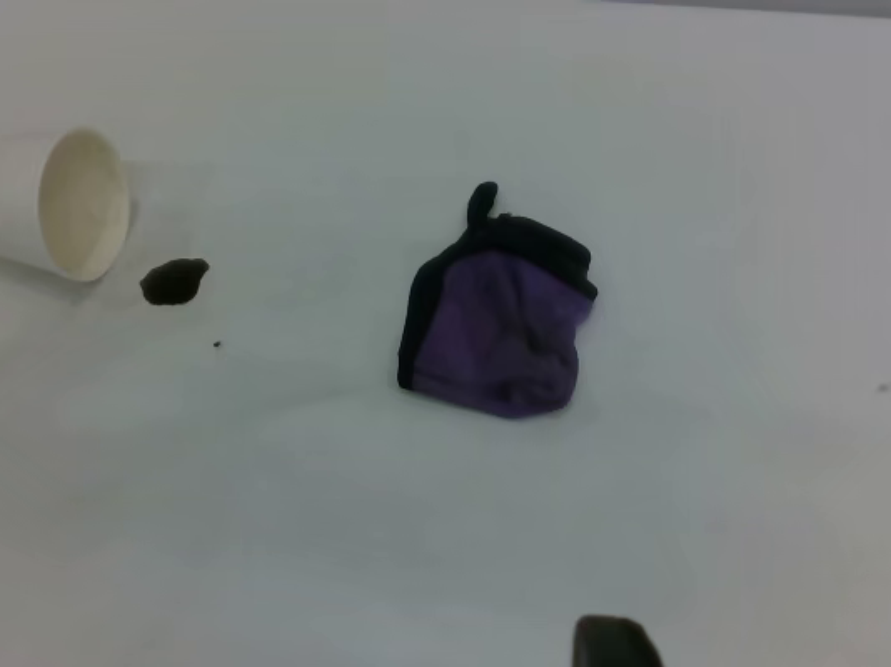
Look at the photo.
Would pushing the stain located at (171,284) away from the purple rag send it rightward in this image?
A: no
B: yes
A
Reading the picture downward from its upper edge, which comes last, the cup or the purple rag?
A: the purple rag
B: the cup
A
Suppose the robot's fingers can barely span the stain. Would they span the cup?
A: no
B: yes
A
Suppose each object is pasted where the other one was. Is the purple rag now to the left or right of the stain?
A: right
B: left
B
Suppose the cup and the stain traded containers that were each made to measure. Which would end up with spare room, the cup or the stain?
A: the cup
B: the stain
B
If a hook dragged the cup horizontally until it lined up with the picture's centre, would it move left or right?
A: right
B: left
A
